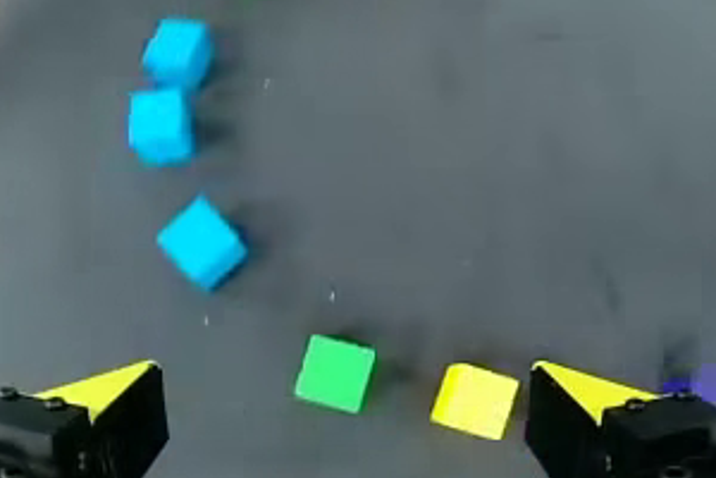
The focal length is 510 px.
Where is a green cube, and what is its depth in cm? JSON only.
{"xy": [335, 376], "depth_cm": 21.5}
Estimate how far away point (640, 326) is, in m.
0.26
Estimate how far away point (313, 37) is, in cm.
32.0
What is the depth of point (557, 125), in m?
0.30
